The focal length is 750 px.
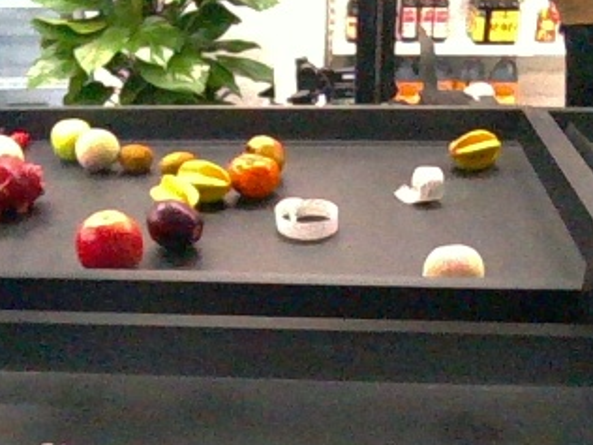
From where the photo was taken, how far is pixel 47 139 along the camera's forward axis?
5.140 ft

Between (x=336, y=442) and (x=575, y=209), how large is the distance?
591 millimetres

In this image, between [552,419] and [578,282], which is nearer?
[552,419]

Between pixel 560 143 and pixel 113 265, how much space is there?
31.17 inches

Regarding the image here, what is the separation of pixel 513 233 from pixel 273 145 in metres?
0.452

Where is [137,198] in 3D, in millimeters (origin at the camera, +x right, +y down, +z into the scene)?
(-270, -40, 1282)

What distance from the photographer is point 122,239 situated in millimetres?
1037

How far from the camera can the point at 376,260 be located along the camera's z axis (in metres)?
1.077

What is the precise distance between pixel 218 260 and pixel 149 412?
1.157 ft

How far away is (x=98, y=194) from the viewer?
1.304 metres

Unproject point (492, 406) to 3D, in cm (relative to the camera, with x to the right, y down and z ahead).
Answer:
(20.5, 19.2, 76.7)

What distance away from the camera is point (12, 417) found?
0.777 meters

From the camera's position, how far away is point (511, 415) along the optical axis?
0.754 meters

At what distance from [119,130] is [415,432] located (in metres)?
1.065

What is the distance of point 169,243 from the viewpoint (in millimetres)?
1114

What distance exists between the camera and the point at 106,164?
55.05 inches

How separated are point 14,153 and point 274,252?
1.872 feet

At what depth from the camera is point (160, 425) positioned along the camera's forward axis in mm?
757

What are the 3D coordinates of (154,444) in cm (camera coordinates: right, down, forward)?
(-14.2, 22.3, 73.3)
